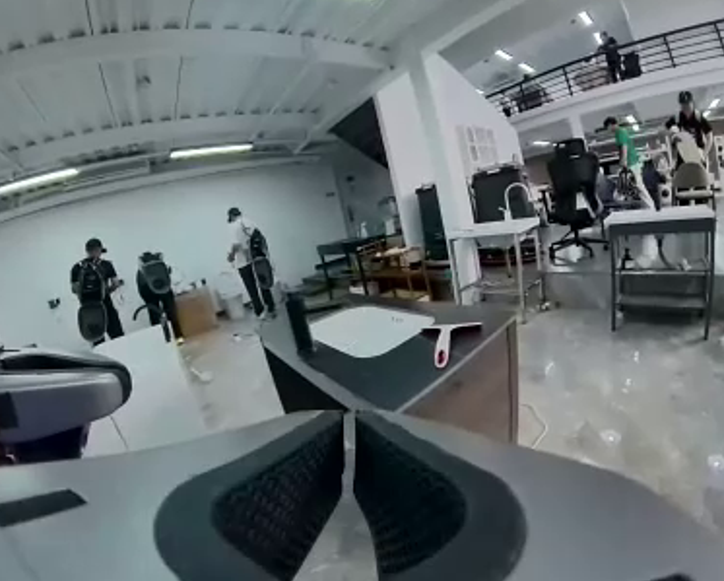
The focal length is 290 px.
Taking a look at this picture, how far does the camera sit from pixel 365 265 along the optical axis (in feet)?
12.659

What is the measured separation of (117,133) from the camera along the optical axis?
268.4 cm

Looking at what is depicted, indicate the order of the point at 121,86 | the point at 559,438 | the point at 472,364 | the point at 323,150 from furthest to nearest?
the point at 323,150 > the point at 121,86 > the point at 559,438 > the point at 472,364

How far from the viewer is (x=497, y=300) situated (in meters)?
2.941

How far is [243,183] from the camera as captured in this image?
4935 mm

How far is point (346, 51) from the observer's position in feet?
8.090

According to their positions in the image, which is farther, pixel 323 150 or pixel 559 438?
pixel 323 150

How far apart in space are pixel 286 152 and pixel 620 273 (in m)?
5.350

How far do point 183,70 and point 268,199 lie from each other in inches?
121.15

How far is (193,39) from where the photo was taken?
1.655m

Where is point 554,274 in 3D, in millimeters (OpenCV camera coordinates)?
(1733, -120, 2402)

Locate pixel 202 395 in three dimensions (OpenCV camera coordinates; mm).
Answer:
(-1353, 918, 2277)

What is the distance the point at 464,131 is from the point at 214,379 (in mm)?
4624

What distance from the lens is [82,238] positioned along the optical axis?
360.8 cm

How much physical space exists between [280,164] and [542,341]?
16.778ft

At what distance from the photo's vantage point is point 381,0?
1860 millimetres

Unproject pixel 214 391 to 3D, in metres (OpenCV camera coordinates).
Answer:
(-1.265, 0.889, 2.326)

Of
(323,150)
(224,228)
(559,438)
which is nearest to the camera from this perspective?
(559,438)

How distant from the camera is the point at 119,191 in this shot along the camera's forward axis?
385.5cm

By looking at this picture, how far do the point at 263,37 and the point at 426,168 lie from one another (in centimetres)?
247.8

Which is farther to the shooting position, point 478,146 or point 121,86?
point 478,146

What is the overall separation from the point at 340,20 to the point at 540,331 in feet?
10.440

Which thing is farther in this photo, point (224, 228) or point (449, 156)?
point (224, 228)
